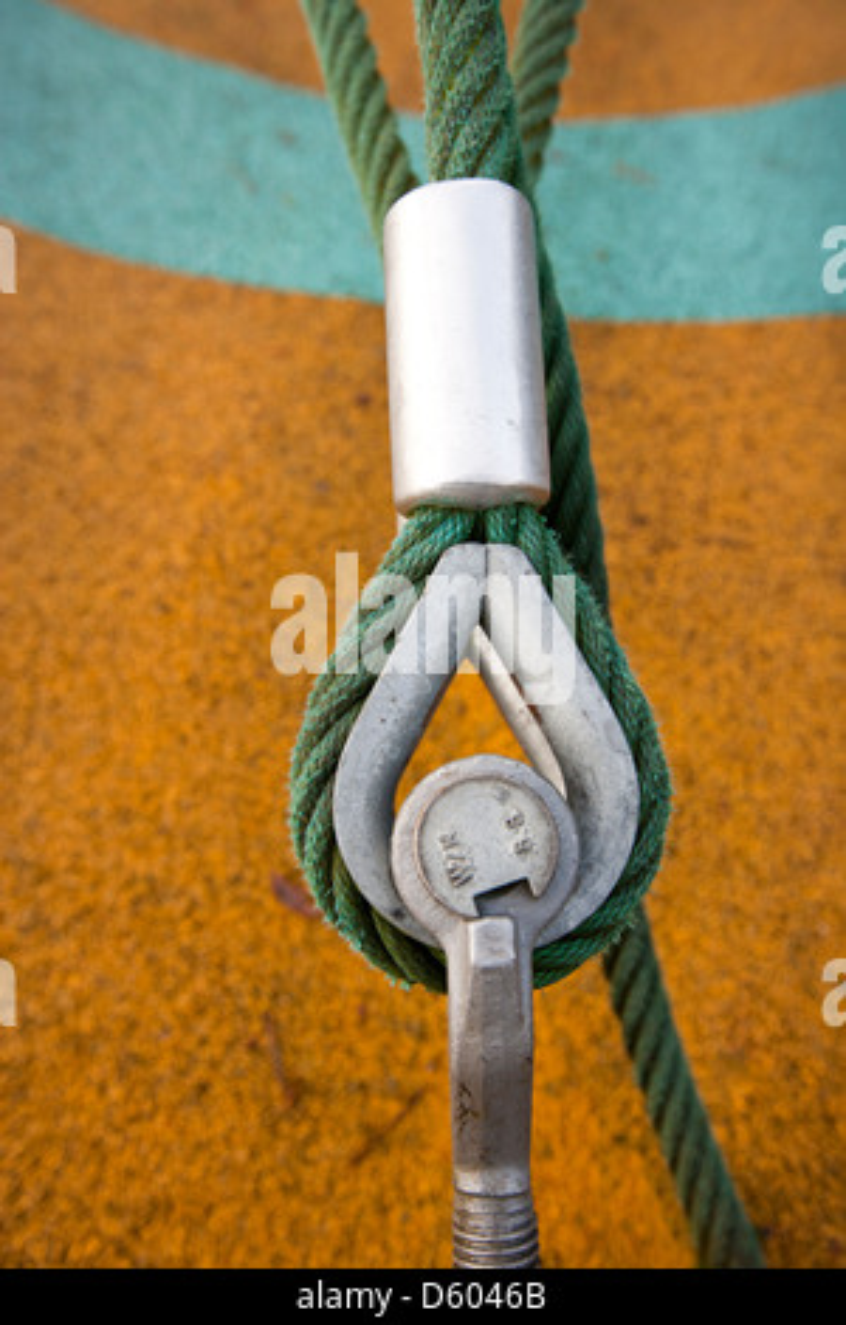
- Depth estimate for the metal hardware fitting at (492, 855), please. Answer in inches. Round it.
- Approximately 13 in.
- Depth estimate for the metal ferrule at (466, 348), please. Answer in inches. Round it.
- Approximately 14 in.
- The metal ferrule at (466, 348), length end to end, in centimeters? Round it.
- Approximately 7 cm.
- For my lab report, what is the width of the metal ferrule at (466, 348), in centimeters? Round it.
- Approximately 3 cm.
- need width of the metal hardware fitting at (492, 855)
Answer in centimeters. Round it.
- Approximately 6 cm.
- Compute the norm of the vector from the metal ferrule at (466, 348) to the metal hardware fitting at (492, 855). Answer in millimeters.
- Approximately 108 mm.
